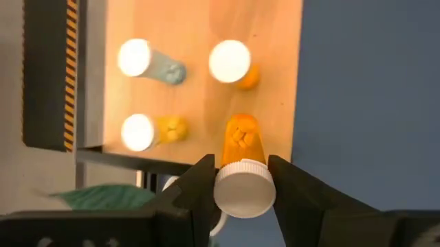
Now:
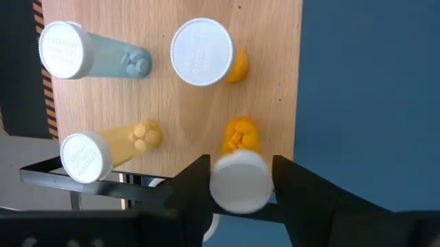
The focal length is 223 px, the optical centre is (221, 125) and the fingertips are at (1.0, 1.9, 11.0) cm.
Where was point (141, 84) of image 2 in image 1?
[175, 89]
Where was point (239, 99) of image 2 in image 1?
[250, 104]
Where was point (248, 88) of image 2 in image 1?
[257, 95]
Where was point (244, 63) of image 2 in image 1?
[256, 75]
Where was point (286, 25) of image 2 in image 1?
[288, 52]
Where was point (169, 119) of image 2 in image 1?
[195, 117]
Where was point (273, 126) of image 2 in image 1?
[275, 126]
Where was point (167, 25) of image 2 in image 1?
[200, 46]
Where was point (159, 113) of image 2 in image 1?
[187, 112]
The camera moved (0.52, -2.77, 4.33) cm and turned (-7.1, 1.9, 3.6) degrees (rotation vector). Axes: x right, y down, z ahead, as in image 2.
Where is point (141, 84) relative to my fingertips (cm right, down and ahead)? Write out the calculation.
Match in image 1: (175, 89)
Lens distortion: small
Corrected for the turn = (175, 89) rotated by (7.1, -1.9, -3.6) degrees = (163, 63)
Disparity in x = 163 − 141 = 22 px
Pixels from centre = 163 − 221 = -58 px
Depth = (focal length × move right − pixels from centre × move ahead) ÷ disparity = (223 × 0.52 − (-58) × 4.33) ÷ 22 = (115.96 − (-251.14)) ÷ 22 = 367.1 ÷ 22 = 16.7 cm
Right of the camera = (x − centre x) × depth ÷ focal length = (141 − 221) × 16.7 ÷ 223 = -6.0 cm
Down from the camera = (y − centre y) × depth ÷ focal length = (84 − 125) × 16.7 ÷ 223 = -3.1 cm
Offset = (right, down, depth) − fingertips = (-6.0, -3.1, 16.7) − (1.0, 1.9, 11.0) = (-7.0, -5.0, 5.7) cm
Between the fingers? no
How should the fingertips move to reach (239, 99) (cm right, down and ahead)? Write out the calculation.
Match in image 1: (250, 104)
Lens distortion: small
Corrected for the turn = (250, 104) rotated by (7.1, -1.9, -3.6) degrees = (241, 74)
Disparity in y = 74 − 99 = -25 px
Pixels from centre = 74 − 125 = -51 px
Depth = (focal length × move down − pixels from centre × move ahead) ÷ disparity = (223 × (-2.77) − (-51) × 4.33) ÷ (-25) = (-617.71 − (-220.83)) ÷ (-25) = -396.88 ÷ (-25) = 15.9 cm
Right of the camera = (x − centre x) × depth ÷ focal length = (239 − 221) × 15.9 ÷ 223 = 1.3 cm
Down from the camera = (y − centre y) × depth ÷ focal length = (99 − 125) × 15.9 ÷ 223 = -1.9 cm
Offset = (right, down, depth) − fingertips = (1.3, -1.9, 15.9) − (1.0, 1.9, 11.0) = (0.3, -3.8, 4.9) cm
Between the fingers? no
